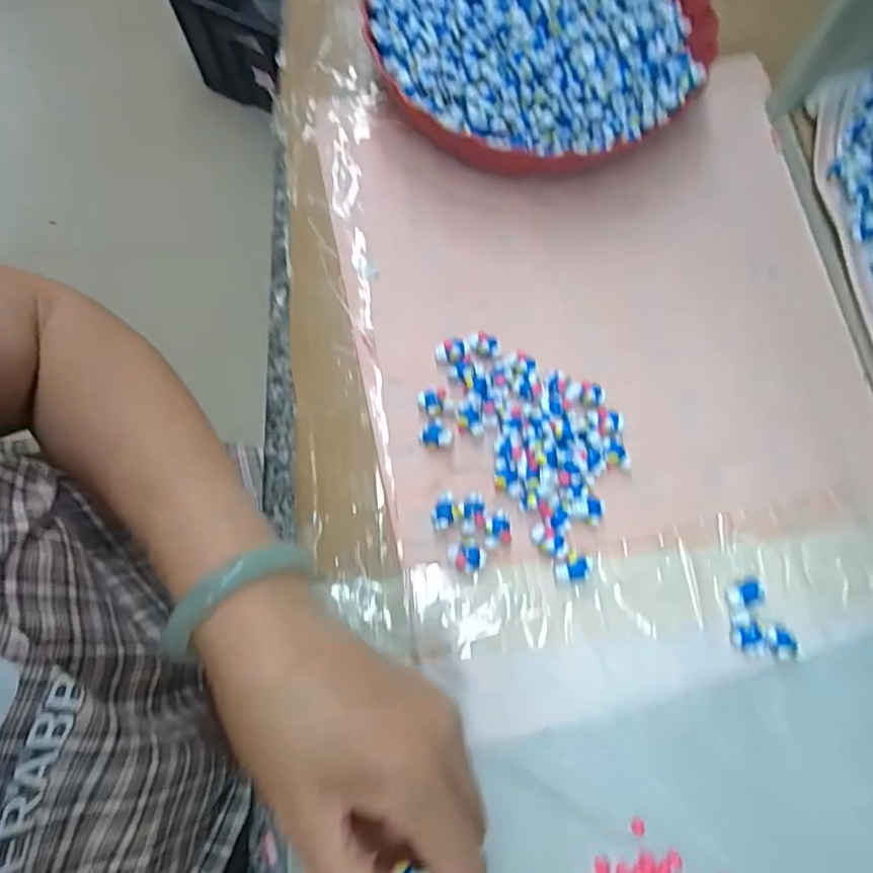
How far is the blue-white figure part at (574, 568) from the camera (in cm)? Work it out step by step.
Edge pixels: (553, 567), (590, 567)
True size ~ 2.0 cm
Size in the image = 590 - 553 = 37 px
Focal length ~ 580 px
Depth = focal length * true size / size in the image = 580 * 2.0 / 37 = 31.4 cm
